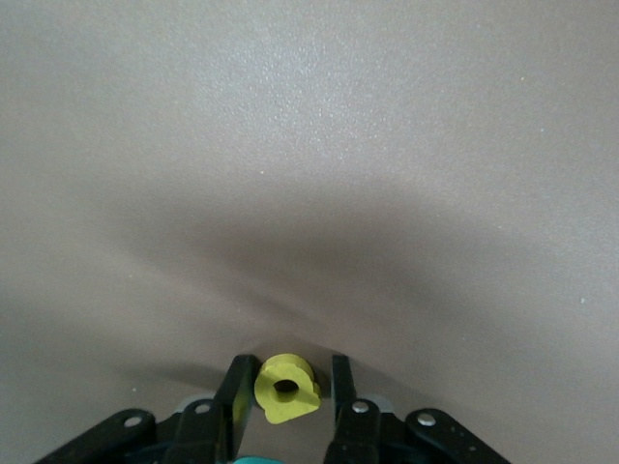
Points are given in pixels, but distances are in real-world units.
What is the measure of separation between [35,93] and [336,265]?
131 millimetres

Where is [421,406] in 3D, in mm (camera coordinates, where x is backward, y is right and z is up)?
(-162, 47, -74)

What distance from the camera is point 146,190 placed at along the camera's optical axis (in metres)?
0.146

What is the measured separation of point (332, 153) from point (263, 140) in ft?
0.086

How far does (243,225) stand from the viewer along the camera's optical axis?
148 millimetres

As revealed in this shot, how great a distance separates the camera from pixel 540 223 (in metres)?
0.146

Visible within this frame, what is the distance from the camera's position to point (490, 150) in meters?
0.141

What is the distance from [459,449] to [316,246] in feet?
0.269

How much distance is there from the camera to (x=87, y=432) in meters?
0.104

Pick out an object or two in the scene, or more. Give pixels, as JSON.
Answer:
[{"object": "teal letter", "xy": [253, 460]}]

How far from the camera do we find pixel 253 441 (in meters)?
0.166

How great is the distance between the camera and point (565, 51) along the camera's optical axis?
134 mm

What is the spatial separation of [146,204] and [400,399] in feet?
0.438

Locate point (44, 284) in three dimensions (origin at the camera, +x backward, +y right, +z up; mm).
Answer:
(-154, -111, -20)

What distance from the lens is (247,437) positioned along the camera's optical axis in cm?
16.6
